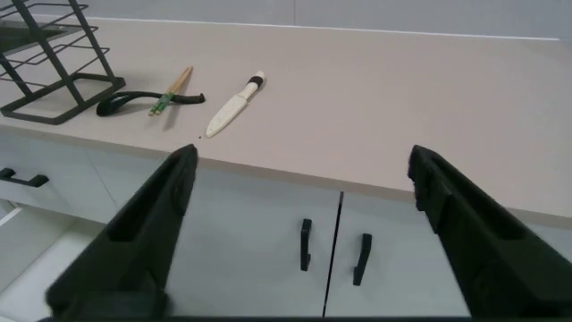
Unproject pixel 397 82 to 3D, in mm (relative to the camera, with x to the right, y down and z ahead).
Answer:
(204, -142, 519)

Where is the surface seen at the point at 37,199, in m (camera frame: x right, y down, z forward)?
(-0.531, 0.081, 0.631)

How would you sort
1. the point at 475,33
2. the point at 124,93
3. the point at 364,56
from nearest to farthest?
the point at 124,93, the point at 364,56, the point at 475,33

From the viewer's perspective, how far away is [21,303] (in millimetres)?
669

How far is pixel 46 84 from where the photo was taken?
56.2 cm

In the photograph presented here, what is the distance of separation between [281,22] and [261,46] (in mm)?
220

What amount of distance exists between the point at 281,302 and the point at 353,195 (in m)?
0.379

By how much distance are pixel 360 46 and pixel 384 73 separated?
15.3 centimetres

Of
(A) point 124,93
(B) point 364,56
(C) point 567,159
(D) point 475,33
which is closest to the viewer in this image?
(C) point 567,159

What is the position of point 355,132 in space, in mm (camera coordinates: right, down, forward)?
(100, -41, 405)

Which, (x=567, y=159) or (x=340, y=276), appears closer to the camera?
(x=567, y=159)

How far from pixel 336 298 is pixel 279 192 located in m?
0.285

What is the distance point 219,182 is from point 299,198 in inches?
4.56

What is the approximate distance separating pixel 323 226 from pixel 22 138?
513 mm

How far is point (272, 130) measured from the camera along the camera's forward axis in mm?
417

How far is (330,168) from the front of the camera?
13.82 inches

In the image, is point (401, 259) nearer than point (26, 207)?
Yes

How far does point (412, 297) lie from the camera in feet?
1.560

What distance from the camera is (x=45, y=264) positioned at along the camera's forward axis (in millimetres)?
736

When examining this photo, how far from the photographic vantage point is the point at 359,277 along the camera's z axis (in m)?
0.444

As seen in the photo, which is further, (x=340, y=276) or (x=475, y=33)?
(x=475, y=33)

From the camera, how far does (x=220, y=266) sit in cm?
58.9

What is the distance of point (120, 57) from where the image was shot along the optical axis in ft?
2.173
